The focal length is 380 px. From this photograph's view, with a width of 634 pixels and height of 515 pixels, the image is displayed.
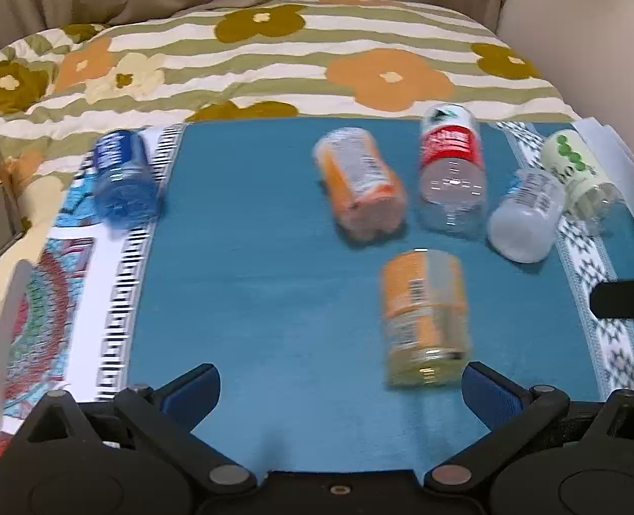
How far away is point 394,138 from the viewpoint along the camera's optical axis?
39.2cm

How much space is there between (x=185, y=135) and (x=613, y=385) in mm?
503

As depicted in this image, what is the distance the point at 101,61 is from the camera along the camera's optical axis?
0.880 metres

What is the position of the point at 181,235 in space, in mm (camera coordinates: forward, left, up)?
(322, 121, 21)

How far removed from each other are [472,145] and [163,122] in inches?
25.21

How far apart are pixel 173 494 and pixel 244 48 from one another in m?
1.000

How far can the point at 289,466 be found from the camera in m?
0.220

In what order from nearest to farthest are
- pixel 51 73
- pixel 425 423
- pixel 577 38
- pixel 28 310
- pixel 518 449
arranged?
pixel 518 449
pixel 425 423
pixel 28 310
pixel 577 38
pixel 51 73

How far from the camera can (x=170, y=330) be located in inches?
10.76

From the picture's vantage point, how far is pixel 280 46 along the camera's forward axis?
84.6 cm

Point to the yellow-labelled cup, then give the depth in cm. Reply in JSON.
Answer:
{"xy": [423, 316], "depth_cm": 21.8}

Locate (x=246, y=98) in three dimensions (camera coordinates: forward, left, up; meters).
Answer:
(0.740, 0.151, 0.337)

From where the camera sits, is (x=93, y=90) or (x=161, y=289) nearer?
(x=161, y=289)

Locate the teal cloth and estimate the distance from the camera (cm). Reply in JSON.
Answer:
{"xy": [257, 284], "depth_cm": 29.6}

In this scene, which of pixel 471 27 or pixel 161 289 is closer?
pixel 161 289

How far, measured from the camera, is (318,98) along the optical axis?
0.731m

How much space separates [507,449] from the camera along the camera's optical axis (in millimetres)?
63

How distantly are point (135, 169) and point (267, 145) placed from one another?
144 mm

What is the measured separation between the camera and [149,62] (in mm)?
861
